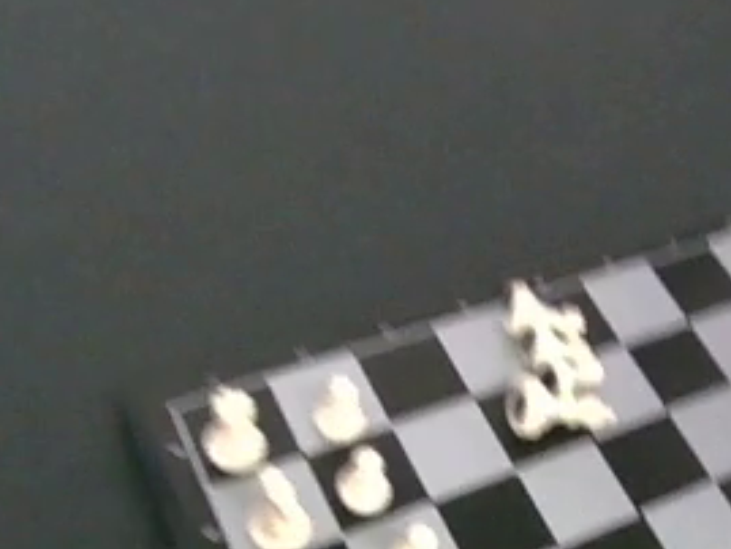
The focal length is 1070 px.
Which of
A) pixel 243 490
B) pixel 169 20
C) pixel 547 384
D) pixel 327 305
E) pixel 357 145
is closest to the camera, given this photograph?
pixel 243 490

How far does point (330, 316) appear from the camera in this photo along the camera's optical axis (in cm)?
40.6

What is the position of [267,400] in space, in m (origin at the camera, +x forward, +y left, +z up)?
(0.364, 0.032, -0.043)

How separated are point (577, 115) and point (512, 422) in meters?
0.19

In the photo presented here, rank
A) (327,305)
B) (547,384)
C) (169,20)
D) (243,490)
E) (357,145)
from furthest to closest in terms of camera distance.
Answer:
(169,20) → (357,145) → (327,305) → (547,384) → (243,490)

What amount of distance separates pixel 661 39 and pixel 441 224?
183 mm

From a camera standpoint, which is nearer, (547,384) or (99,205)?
(547,384)

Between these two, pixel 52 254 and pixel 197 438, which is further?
pixel 52 254

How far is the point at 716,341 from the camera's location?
1.304ft

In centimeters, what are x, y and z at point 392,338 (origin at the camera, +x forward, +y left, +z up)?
(38.5, -1.0, -2.3)

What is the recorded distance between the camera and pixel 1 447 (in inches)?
14.28

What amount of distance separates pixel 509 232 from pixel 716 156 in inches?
4.69

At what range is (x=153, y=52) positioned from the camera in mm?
490

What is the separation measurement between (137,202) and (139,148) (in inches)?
1.18

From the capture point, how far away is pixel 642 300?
40.7 cm

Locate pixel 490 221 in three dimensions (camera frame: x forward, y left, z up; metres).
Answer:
(0.446, -0.053, 0.022)

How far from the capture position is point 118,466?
36.1cm

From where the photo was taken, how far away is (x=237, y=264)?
419 mm

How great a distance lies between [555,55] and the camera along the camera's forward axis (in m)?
0.52

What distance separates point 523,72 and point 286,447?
0.24m

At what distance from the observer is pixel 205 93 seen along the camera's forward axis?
1.567 feet

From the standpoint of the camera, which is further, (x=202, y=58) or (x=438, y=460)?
(x=202, y=58)

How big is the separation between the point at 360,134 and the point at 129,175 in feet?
0.32
